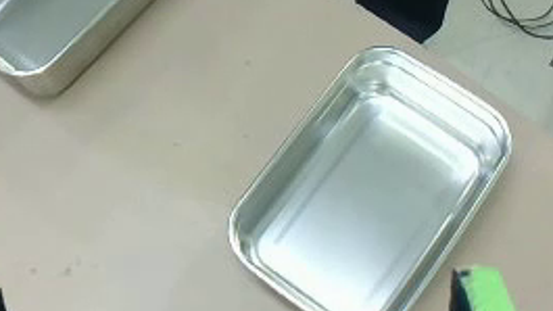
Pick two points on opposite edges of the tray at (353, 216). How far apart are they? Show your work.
Physical size ≈ 13.7 cm
Edges: (292, 134), (450, 247)
Apparent size = sqrt((450 - 292)^2 + (247 - 134)^2) = 194 px
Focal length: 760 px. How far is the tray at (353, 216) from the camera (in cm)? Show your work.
Depth = focal length * physical size / apparent size = 760 * 13.7 / 194 = 53.7 cm
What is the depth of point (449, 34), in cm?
158.9
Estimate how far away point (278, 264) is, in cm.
51.7
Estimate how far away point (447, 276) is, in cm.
50.2
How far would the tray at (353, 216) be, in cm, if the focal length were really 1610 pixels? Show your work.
Depth = focal length * physical size / apparent size = 1610 * 13.7 / 194 = 113.7 cm
